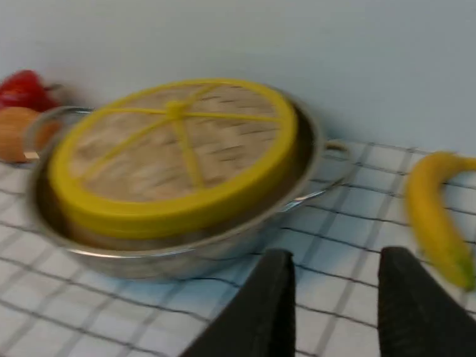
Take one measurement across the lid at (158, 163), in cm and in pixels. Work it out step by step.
Real size ≈ 21.9 cm
Edges: (59, 197), (295, 118)
Apparent size = √((295 - 59)² + (197 - 118)²) = 249 px
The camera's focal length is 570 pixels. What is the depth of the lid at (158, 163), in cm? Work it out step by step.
Distance = focal length · real size / apparent size = 570 · 21.9 / 249 = 50.1 cm
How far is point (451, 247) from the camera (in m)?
0.486
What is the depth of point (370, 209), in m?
0.573
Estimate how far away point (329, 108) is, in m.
0.669
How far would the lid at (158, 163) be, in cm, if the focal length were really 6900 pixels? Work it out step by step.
Distance = focal length · real size / apparent size = 6900 · 21.9 / 249 = 606.9 cm
